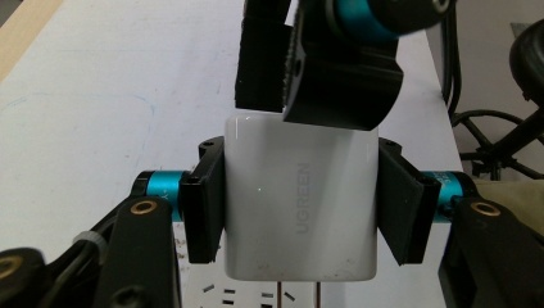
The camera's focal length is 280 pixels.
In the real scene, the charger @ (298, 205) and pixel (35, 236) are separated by 26.9 cm, point to point.
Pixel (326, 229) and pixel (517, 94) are 140.5 cm apart.
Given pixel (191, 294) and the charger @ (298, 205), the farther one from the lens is pixel (191, 294).
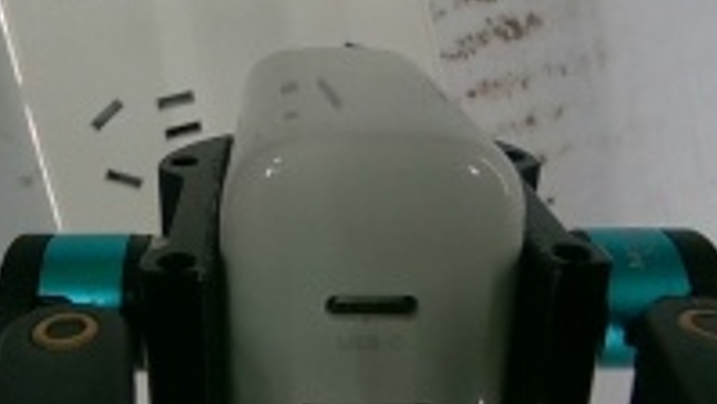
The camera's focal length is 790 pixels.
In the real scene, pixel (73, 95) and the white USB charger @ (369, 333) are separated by 9.9 cm, point to point.
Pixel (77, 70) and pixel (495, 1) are 10.1 cm apart.
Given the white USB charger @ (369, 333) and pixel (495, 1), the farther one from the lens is pixel (495, 1).
